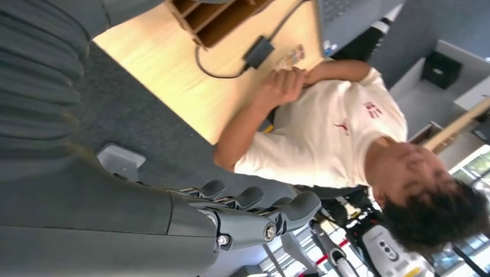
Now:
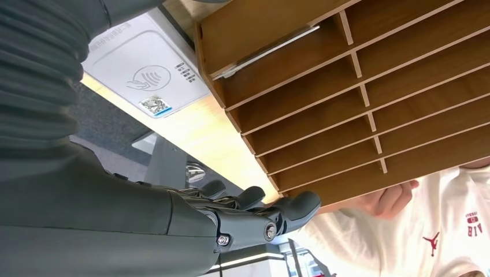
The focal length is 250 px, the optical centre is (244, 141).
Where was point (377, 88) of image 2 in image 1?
out of view
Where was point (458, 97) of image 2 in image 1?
out of view
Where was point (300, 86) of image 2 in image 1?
out of view
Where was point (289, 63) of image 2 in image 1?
out of view
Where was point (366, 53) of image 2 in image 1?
out of view
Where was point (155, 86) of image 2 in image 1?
out of view
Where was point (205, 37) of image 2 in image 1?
out of view
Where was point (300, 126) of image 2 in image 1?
out of view
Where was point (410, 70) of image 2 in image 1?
out of view
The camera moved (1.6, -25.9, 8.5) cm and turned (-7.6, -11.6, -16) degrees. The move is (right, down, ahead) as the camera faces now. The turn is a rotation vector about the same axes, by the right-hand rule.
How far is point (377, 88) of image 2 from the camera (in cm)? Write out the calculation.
Same point in image 1: out of view, so can't triangulate
Estimated depth ~ 18.7 cm
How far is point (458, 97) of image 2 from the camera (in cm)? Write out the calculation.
Same point in image 1: out of view, so can't triangulate
Estimated depth ~ 18.1 cm
